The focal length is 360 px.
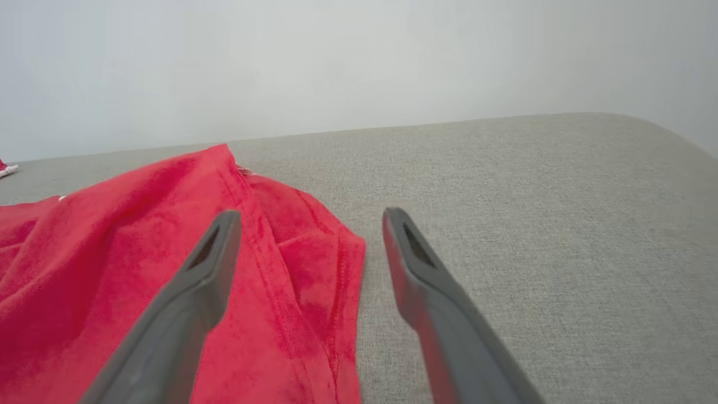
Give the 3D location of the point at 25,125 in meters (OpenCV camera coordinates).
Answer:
(-0.659, -0.152, 0.641)

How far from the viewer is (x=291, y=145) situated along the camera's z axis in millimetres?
416

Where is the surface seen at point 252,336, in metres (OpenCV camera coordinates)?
(-0.059, 0.074, 0.192)

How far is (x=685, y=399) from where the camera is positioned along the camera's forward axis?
167 millimetres

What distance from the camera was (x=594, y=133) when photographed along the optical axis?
0.40 m

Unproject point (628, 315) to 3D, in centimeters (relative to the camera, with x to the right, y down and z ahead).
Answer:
(14.4, 6.1, 20.2)

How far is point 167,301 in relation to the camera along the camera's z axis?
7.1 centimetres

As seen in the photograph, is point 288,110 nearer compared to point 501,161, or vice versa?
point 501,161

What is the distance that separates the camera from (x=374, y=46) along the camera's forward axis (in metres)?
0.55

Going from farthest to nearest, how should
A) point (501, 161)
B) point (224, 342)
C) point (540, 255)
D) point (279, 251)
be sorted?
point (501, 161)
point (540, 255)
point (279, 251)
point (224, 342)

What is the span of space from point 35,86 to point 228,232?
0.79m

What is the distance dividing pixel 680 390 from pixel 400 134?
1.042ft

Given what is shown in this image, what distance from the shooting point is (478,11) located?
527 mm

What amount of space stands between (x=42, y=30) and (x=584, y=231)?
810 mm

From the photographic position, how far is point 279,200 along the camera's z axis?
0.27 meters

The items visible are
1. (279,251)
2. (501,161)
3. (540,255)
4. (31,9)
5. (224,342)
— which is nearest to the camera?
(224,342)

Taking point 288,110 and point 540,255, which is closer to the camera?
point 540,255

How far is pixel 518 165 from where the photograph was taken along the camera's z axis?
339 mm

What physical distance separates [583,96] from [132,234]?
0.63m

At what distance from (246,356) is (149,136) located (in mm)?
603

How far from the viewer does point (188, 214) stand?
24.8 centimetres

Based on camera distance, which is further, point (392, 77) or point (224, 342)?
point (392, 77)
